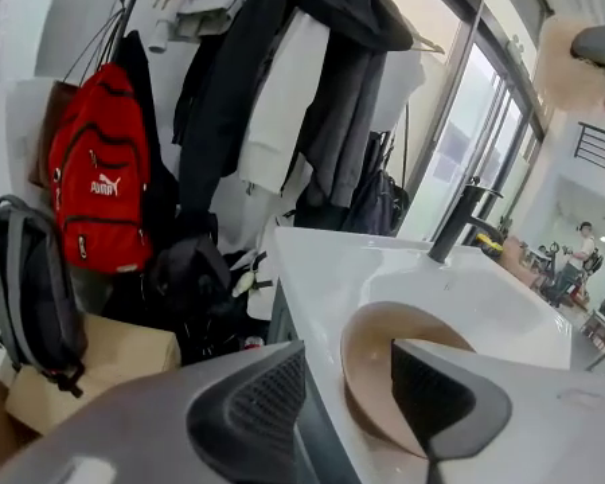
<question>How much distance lies between the spot at <421, 102> and the spot at <304, 63>, point to point (inches)? Answer in a sentence.</question>
<answer>The distance of the spot at <421, 102> from the spot at <304, 63> is about 56.2 inches.</answer>
<question>Guess how far the spot at <399, 96> is from the lens. Report lengths in inches. Answer in a sentence.</question>
<answer>The distance between the lens and the spot at <399, 96> is 24.8 inches.</answer>
<question>Can you tell how far the spot at <351, 90> is from the camera (inches)? Answer in a sentence.</question>
<answer>The spot at <351, 90> sits 19.6 inches from the camera.</answer>
<question>The spot at <421, 102> is how far from the camera (inches)? Answer in a sentence.</question>
<answer>The camera is separated from the spot at <421, 102> by 48.8 inches.</answer>
